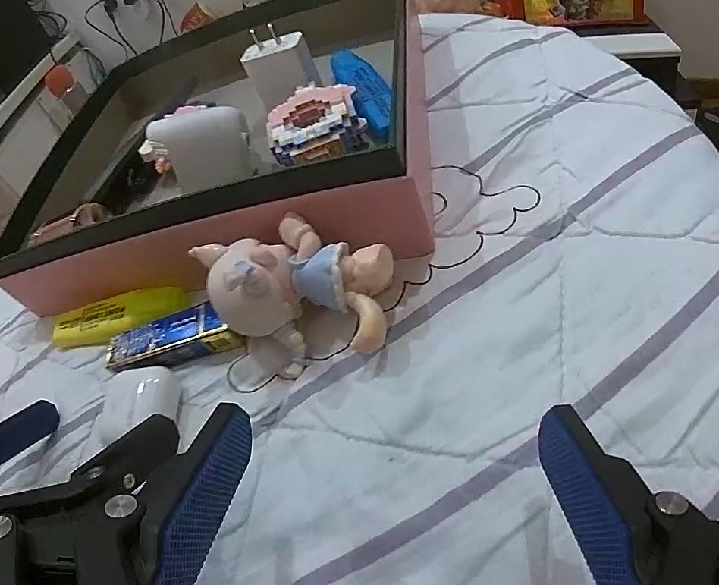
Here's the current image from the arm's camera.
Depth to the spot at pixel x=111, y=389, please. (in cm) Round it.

Roughly 20 cm

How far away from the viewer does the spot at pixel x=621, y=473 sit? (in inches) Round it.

Roughly 3 in

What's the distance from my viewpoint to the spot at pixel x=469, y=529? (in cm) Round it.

Roughly 13 cm

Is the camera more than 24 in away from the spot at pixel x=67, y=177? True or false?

False

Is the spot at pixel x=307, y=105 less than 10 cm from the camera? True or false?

False

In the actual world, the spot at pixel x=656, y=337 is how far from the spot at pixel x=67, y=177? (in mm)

Roughly 399 mm

